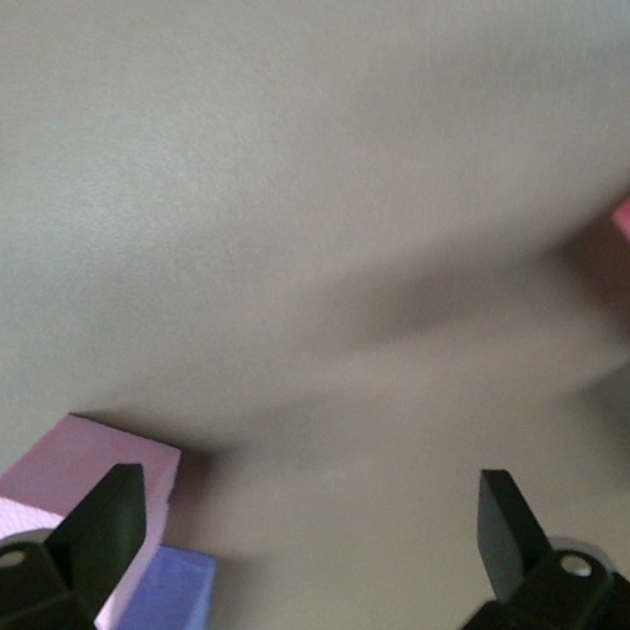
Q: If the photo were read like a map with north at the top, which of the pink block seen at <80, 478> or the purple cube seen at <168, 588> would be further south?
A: the purple cube
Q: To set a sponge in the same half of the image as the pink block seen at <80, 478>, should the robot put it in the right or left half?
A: left
